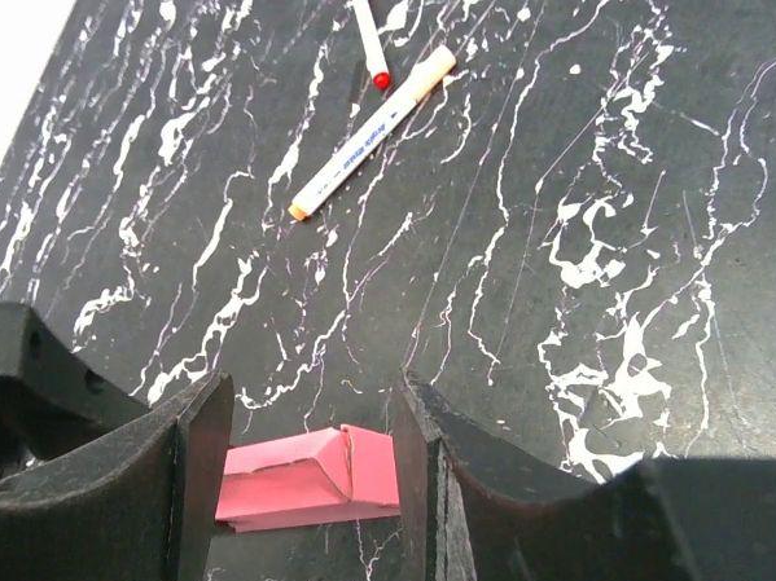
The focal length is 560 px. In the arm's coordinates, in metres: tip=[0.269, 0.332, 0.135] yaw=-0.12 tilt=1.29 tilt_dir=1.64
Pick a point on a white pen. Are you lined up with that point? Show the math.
White pen: at (430, 70)
Spot straight below the gripper: (467, 439)
Offset right in the picture ≈ 0.003 m
Offset up in the picture ≈ 0.193 m
Picture right, in the arm's axes = (cos(yaw), sin(yaw)) = (cos(-0.12), sin(-0.12)) = (0.993, -0.120)
Picture up, in the arm's axes = (-sin(yaw), cos(yaw)) = (0.120, 0.993)
Move = offset right × picture right + offset up × picture up = 0.003 × (0.993, -0.120) + 0.193 × (0.120, 0.993) = (0.026, 0.191) m
Goal = tip + move = (0.269, 0.332) + (0.026, 0.191) = (0.295, 0.523) m
Distance to move = √(0.026² + 0.191²) = 0.193 m
Lined up (within 0.02 m)? 0.193 ≥ 0.02, so no
